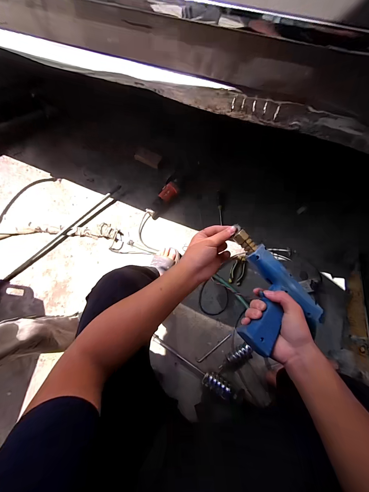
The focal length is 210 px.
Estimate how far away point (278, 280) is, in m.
0.36
